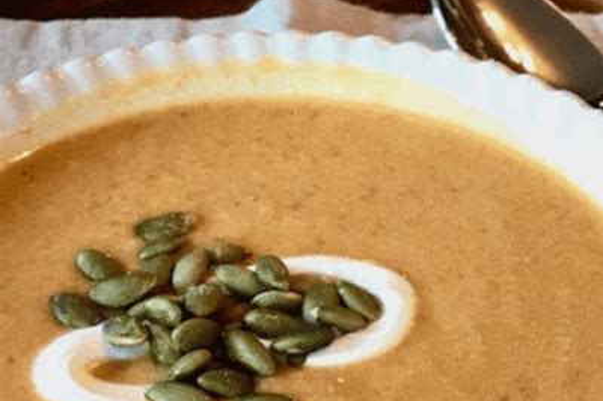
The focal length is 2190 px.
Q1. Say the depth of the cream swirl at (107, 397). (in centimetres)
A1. 41 cm

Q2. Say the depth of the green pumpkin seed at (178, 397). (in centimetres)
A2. 40 cm

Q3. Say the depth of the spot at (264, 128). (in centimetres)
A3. 48 cm

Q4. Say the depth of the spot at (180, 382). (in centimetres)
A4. 40 cm

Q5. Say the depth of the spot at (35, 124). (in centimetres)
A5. 47 cm

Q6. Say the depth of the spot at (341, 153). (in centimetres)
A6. 47 cm

